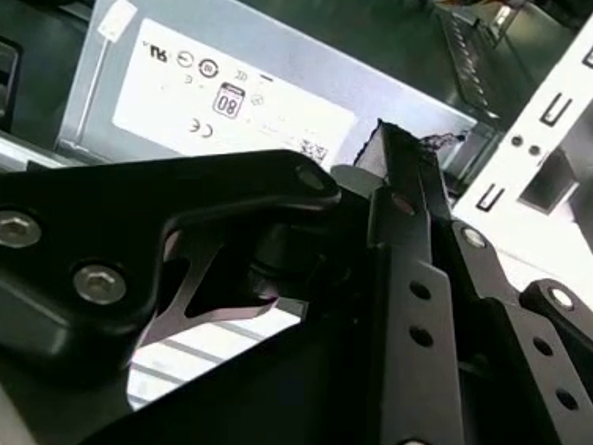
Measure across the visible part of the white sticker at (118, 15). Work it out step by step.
True span ≈ 1.4 cm
Endpoints: (105, 36), (128, 2)
Span in the image = √((128 - 105)² + (36 - 2)²) = 41 px
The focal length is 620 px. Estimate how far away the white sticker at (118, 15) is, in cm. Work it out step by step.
Distance from the camera = focal length · true span / span in the image = 620 · 1.4 / 41 = 21.2 cm
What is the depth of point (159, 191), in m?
0.09
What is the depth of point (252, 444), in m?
0.07
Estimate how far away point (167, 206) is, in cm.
8.9
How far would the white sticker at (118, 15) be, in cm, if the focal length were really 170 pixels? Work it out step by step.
Distance from the camera = focal length · true span / span in the image = 170 · 1.4 / 41 = 5.8 cm
